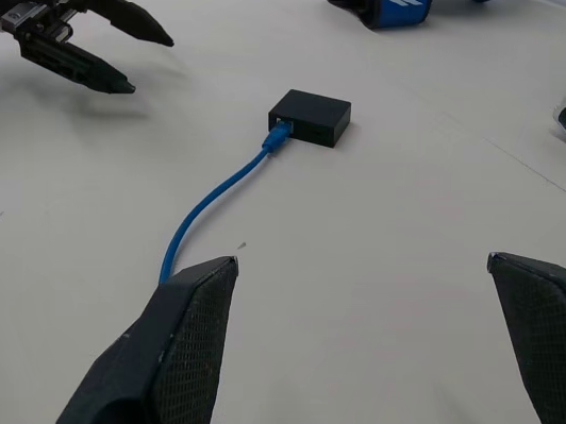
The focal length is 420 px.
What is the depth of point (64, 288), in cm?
22.1
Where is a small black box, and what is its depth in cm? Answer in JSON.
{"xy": [319, 118], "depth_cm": 32.1}
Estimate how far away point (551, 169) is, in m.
0.318
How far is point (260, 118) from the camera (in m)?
0.346
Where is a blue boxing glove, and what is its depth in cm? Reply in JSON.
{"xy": [385, 1], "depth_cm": 47.1}
